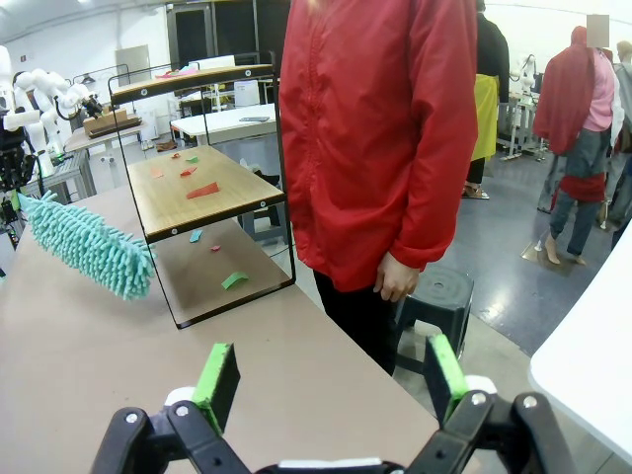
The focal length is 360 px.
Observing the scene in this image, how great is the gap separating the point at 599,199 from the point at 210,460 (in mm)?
2345

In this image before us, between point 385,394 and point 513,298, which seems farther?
point 513,298

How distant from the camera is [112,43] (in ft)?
15.76

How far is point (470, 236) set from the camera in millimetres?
2339

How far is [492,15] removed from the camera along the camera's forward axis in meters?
4.65

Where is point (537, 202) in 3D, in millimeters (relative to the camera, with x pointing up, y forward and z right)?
(393, 2799, 2017)

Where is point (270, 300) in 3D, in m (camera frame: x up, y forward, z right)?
(-0.087, 0.558, -0.075)

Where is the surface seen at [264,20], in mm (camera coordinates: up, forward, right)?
(5173, 6942, -1210)

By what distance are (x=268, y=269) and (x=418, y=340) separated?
1.01 meters

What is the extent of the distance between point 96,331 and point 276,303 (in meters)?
0.31

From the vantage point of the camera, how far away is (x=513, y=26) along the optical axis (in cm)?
448.6

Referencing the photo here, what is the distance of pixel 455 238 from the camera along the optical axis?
7.666 ft

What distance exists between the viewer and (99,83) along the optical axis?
4907 millimetres

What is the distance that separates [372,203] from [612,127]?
1929 mm

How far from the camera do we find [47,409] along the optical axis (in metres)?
0.35

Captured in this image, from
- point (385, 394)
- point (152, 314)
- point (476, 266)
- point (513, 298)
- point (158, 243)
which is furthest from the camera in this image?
point (476, 266)

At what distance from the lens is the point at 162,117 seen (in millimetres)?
5148

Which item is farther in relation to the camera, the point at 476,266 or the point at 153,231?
the point at 476,266

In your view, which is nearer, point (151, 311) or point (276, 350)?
point (276, 350)

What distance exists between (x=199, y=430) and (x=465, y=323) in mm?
1460

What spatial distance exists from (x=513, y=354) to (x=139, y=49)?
687.6cm

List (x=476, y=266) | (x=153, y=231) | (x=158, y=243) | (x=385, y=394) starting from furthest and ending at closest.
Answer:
1. (x=476, y=266)
2. (x=158, y=243)
3. (x=153, y=231)
4. (x=385, y=394)

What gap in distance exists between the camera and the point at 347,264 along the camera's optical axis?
65.4 centimetres
